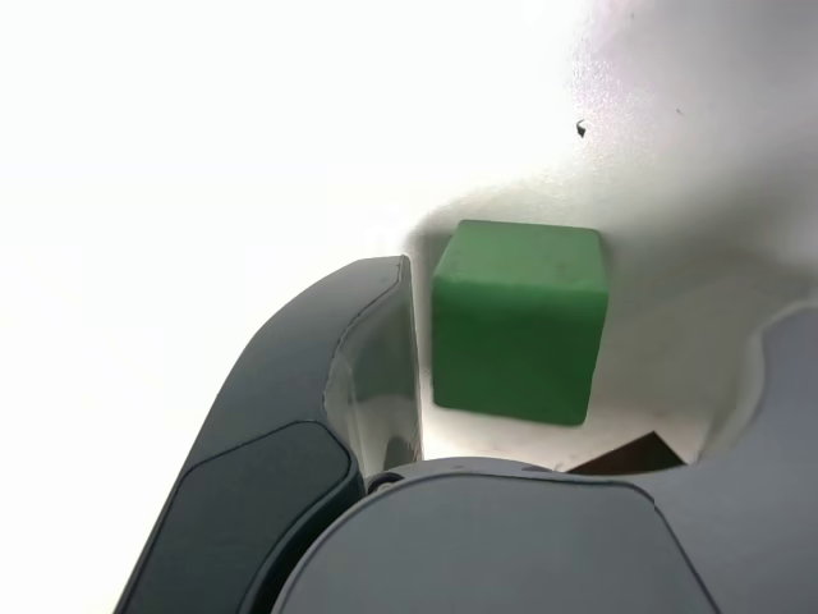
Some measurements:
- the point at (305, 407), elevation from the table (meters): 0.09
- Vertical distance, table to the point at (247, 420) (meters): 0.09
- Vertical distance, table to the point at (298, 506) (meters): 0.10
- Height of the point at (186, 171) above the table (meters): 0.00
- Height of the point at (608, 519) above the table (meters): 0.10
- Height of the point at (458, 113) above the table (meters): 0.00
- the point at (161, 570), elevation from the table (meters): 0.12
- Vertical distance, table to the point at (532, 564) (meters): 0.11
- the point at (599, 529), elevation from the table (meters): 0.10
